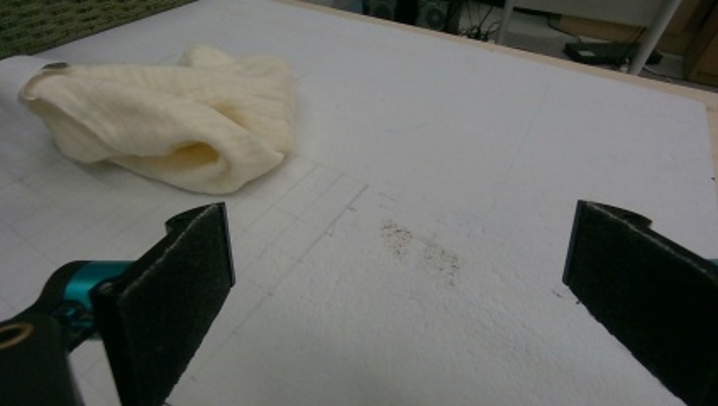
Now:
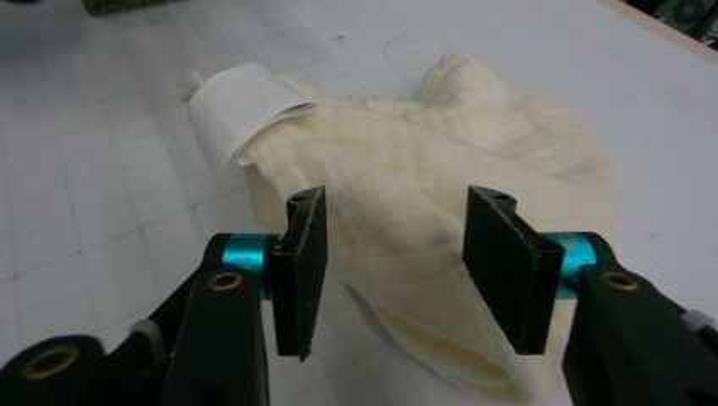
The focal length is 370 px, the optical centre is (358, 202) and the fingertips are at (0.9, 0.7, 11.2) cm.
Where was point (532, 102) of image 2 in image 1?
[246, 58]
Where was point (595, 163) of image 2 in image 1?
[274, 70]
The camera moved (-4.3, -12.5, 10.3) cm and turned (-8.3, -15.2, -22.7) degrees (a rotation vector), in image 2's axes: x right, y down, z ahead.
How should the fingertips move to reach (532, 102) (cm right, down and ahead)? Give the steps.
In image 1: (246, 58)
Lens distortion: small
Corrected for the turn = (246, 58) rotated by (8.3, 15.2, 22.7) degrees = (418, -18)
Shift in y = -18 - 102 = -120 px
Pixels from centre = -18 - 202 = -220 px
Depth = (focal length × move down - pixels from centre × move ahead) / shift = (370 × (-12.5) - (-220) × 10.3) / (-120) = (-4625 - (-2266)) / (-120) = -2359 / (-120) = 19.7 cm
Right of the camera = (x - centre x) × depth / focal length = (532 - 358) × 19.7 / 370 = 9.3 cm
Down from the camera = (y - centre y) × depth / focal length = (102 - 202) × 19.7 / 370 = -5.3 cm
From the fingertips = (right, down, depth) - fingertips = (9.3, -5.3, 19.7) - (0.9, 0.7, 11.2) = (8.4, -6.0, 8.5) cm
Would the fingertips close on that exact spot? no
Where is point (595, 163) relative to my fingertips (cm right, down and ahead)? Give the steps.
In image 1: (274, 70)
Lens distortion: small
Corrected for the turn = (274, 70) rotated by (8.3, 15.2, 22.7) degrees = (441, 3)
Shift in y = 3 - 163 = -160 px
Pixels from centre = 3 - 202 = -199 px
Depth = (focal length × move down - pixels from centre × move ahead) / shift = (370 × (-12.5) - (-199) × 10.3) / (-160) = (-4625 - (-2049.7)) / (-160) = -2575.3 / (-160) = 16.1 cm
Right of the camera = (x - centre x) × depth / focal length = (595 - 358) × 16.1 / 370 = 10.3 cm
Down from the camera = (y - centre y) × depth / focal length = (163 - 202) × 16.1 / 370 = -1.7 cm
From the fingertips = (right, down, depth) - fingertips = (10.3, -1.7, 16.1) - (0.9, 0.7, 11.2) = (9.4, -2.4, 4.9) cm
Would the fingertips close on that exact spot? no
